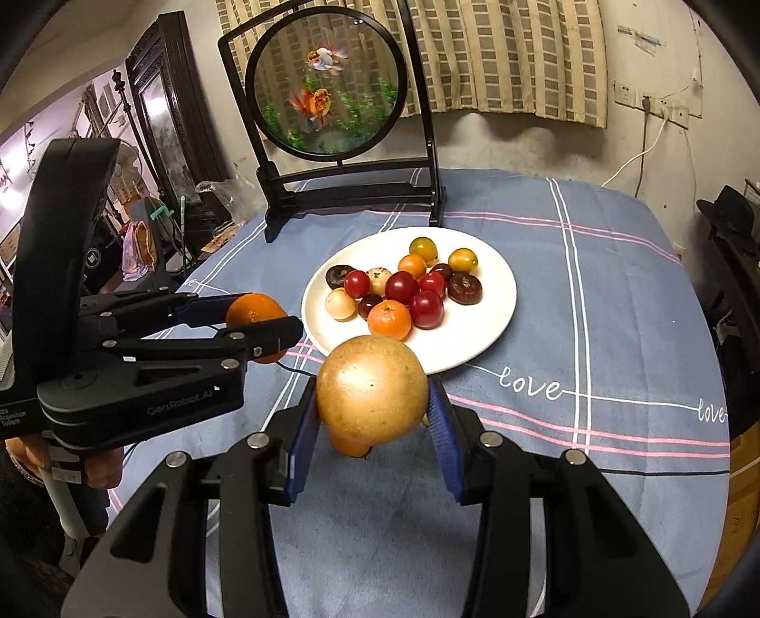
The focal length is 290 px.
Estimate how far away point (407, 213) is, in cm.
52.5
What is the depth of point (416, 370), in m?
0.11
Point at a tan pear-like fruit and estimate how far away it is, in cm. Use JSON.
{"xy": [371, 388], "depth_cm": 10.0}
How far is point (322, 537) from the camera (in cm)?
19.2
